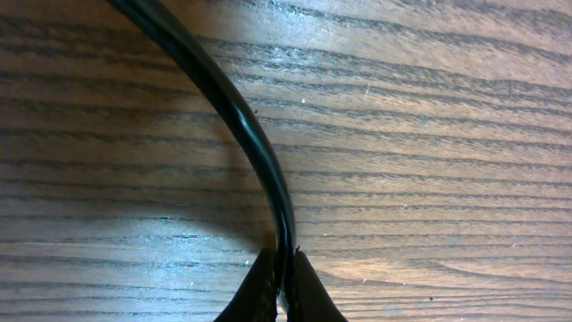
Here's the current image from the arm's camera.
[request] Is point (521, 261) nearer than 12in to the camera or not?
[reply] Yes
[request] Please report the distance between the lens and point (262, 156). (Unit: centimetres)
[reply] I'd estimate 7.7cm.
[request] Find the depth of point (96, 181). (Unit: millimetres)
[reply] It's about 73mm away.
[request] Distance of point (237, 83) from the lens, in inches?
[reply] Around 2.8in.
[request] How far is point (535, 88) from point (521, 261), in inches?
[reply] Close to 4.1in.
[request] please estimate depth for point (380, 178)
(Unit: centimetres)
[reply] Roughly 9.9cm from the viewpoint.
